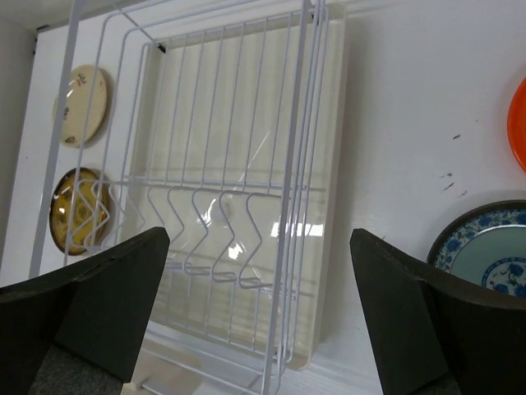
### Sliding the orange plate at (x=514, y=113) straight sideways out of the frame, which way is the shorter trip, right or left?
Right.

### Is a small rightward camera yaw a good way to centre the blue-patterned plate at (x=481, y=248)?
Yes.

### Which side edge of the image, left or right, would the orange plate at (x=514, y=113) reach if pushed sideways along the longest route out?
Left.

